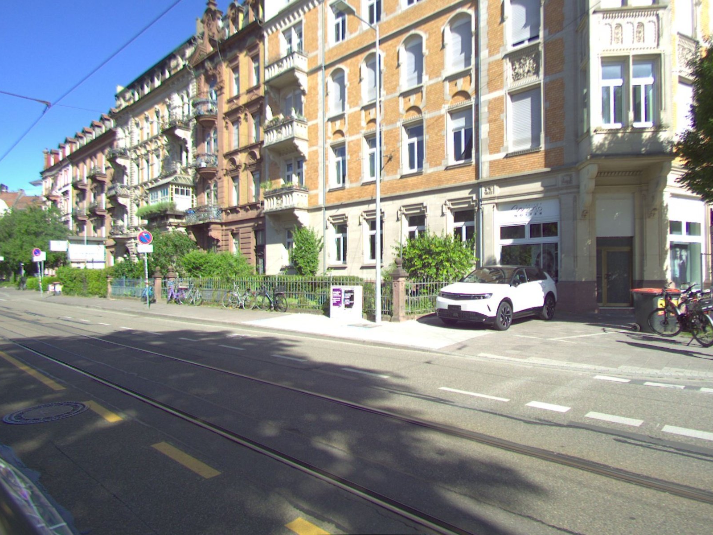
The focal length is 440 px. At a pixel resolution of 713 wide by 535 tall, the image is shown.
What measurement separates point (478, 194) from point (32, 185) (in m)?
69.6

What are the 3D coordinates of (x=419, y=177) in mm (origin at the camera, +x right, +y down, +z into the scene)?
(2824, -3917, 19781)

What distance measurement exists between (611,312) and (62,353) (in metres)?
14.7

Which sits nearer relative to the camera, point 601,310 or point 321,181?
point 601,310

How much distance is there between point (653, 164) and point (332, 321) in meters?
11.7

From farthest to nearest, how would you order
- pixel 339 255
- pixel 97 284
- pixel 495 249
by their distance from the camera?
pixel 97 284 → pixel 339 255 → pixel 495 249

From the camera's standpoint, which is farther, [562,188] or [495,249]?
[495,249]

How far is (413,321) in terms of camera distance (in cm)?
1240

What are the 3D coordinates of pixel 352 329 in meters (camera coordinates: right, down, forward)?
(-0.11, 1.55, 11.46)

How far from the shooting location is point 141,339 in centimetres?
1034

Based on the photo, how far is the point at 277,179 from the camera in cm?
2694

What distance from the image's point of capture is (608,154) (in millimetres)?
13922

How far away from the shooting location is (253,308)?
18.0 meters

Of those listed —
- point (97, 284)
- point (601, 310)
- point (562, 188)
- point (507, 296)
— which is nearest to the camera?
point (507, 296)

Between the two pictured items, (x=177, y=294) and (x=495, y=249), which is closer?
(x=495, y=249)

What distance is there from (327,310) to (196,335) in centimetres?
494

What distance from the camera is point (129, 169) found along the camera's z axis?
4275cm

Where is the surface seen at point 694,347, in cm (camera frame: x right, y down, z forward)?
(640, 147, 819)

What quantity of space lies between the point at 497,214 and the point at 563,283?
3.67 metres

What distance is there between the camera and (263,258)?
28997mm

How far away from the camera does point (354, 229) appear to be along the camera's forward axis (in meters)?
22.6

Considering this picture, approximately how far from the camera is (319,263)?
24252 millimetres

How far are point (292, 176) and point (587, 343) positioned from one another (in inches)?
802
